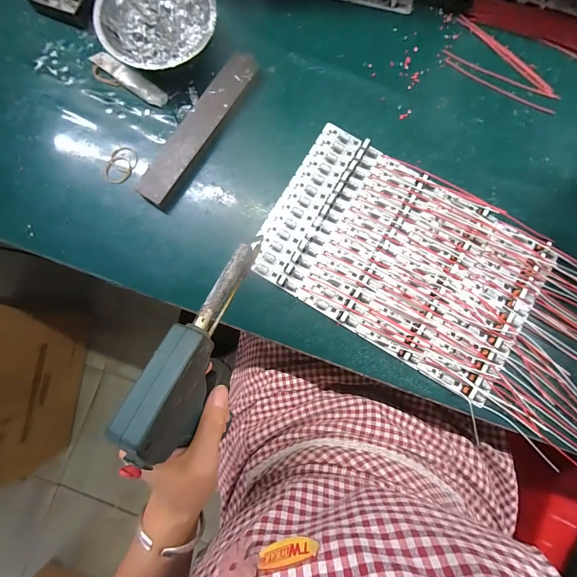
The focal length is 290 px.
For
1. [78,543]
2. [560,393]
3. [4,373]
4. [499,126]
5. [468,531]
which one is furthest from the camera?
[78,543]

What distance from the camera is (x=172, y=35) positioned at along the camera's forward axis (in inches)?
13.23

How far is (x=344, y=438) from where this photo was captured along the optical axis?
0.348 m

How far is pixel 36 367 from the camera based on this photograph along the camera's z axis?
2.621ft

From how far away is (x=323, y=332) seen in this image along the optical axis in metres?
0.312

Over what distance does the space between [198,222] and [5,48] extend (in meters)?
0.309

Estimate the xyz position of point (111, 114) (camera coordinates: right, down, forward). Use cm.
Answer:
(-20.4, -20.0, 33.0)

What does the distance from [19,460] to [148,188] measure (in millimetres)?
972

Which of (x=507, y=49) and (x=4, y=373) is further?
(x=4, y=373)

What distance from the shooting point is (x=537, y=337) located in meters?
0.311

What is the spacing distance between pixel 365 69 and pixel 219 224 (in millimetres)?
254

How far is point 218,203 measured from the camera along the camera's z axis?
32.3 centimetres

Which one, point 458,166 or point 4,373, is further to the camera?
point 4,373

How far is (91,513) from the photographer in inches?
41.53

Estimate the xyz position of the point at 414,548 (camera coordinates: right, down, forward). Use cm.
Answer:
(8.0, 16.6, 18.2)

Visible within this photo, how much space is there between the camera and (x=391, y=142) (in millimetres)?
335

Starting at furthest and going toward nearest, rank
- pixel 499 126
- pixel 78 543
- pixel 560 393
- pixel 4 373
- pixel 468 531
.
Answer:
pixel 78 543, pixel 4 373, pixel 499 126, pixel 560 393, pixel 468 531

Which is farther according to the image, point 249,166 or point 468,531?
point 249,166

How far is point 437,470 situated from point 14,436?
1.020m

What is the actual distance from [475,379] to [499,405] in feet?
0.132

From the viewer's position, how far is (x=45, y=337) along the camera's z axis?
0.815 m

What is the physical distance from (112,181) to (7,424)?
812mm

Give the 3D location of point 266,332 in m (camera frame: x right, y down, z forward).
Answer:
(-0.024, 0.048, 0.316)
